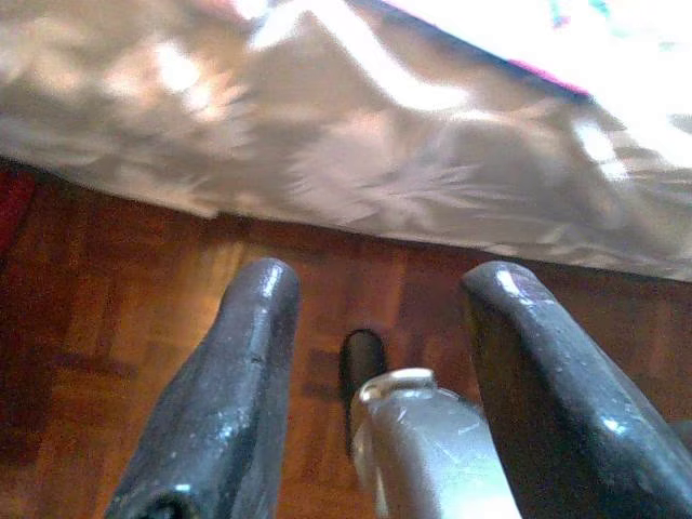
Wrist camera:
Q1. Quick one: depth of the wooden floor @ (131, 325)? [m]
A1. roughly 0.70 m

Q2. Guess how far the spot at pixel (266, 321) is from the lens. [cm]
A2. roughly 7 cm

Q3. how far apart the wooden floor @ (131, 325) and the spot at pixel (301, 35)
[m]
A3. roughly 0.59 m

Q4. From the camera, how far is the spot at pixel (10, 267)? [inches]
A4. roughly 28 in

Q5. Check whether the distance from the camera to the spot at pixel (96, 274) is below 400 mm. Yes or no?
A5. no

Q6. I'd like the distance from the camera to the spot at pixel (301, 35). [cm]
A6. roughly 27 cm

